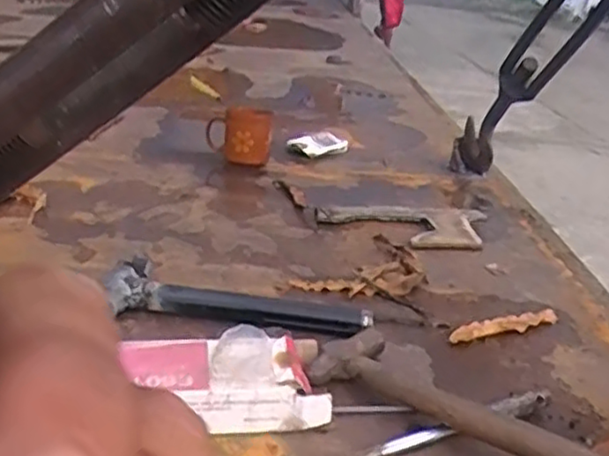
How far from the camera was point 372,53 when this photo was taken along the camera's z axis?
1.803 metres

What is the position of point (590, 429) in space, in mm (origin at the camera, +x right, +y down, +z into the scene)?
(230, 162, 578)

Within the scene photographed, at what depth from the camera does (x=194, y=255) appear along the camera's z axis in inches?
31.34

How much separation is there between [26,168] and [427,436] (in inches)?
13.81

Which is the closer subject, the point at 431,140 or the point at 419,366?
the point at 419,366

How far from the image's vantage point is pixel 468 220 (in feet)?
3.050

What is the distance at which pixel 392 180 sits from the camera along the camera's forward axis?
105.4cm

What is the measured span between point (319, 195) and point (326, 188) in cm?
3.1

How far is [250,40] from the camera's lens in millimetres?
2139

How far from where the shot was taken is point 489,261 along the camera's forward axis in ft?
2.741

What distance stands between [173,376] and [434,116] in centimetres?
96.0

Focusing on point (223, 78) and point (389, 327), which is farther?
point (223, 78)

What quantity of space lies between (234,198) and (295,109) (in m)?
0.483

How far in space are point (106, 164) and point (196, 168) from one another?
0.132 metres

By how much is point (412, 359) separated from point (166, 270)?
11.26 inches

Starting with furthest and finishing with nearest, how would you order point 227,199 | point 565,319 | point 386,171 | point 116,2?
point 386,171 → point 227,199 → point 565,319 → point 116,2

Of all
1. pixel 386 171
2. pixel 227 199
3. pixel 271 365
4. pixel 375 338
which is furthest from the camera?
pixel 386 171

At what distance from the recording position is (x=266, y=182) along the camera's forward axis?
100.0 centimetres

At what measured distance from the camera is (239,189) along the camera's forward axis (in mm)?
989

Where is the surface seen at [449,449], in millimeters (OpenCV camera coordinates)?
(110, 168, 538)

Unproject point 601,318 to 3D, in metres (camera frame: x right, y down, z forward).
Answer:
(0.308, 0.094, 0.746)

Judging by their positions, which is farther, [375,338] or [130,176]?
[130,176]

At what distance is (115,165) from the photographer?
1017 mm
